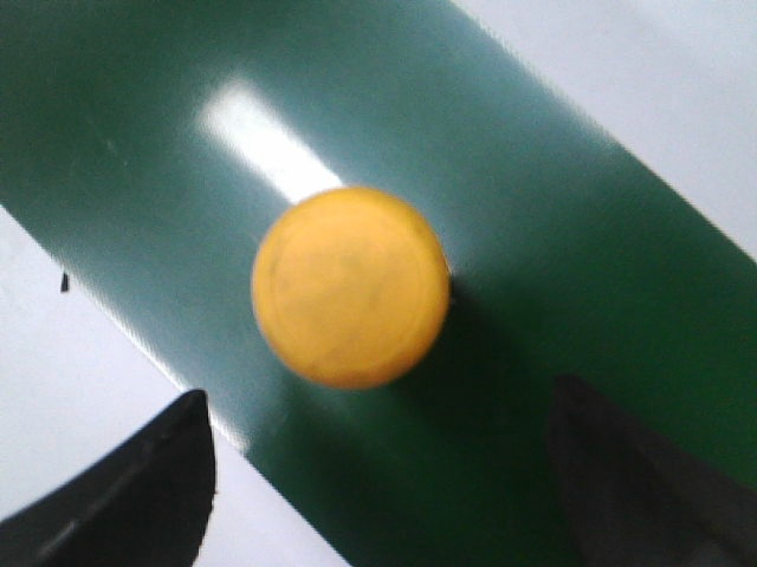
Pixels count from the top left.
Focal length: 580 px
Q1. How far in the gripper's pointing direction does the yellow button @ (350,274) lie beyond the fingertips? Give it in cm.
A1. 0.9

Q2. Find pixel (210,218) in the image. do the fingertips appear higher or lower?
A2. lower

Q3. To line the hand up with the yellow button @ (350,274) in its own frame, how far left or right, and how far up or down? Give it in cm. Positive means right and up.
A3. (-0.8, 3.0)

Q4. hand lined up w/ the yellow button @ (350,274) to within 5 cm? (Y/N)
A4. Y

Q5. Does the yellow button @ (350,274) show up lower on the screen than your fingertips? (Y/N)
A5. N

